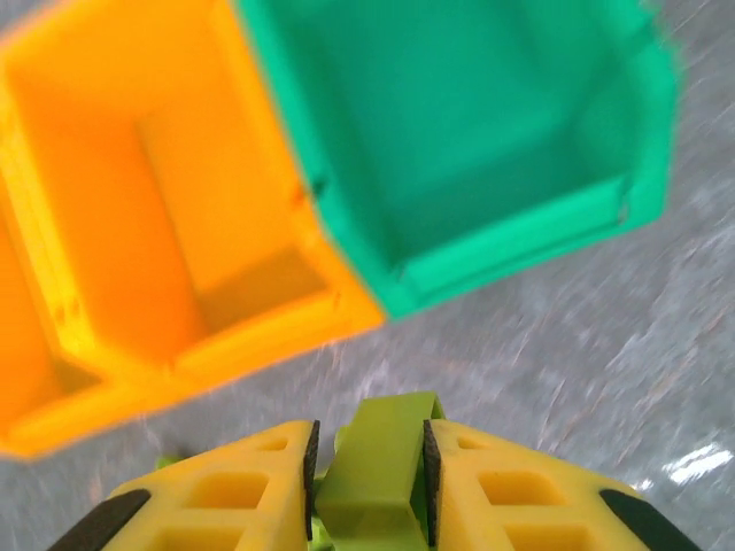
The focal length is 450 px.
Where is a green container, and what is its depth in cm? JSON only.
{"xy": [478, 138], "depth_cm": 22.1}
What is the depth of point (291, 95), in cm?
16.4
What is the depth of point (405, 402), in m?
0.106
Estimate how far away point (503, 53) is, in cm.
21.7
